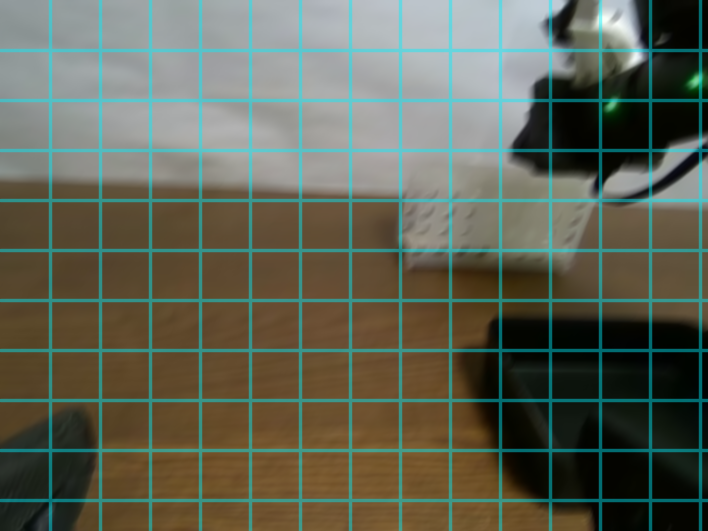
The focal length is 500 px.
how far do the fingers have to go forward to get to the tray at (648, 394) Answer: The axial distance from the jaws to the tray at (648, 394) is 22.7 cm.
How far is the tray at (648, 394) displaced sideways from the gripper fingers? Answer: The left/right displacement of the tray at (648, 394) relative to the tool tip is 22.3 cm right.
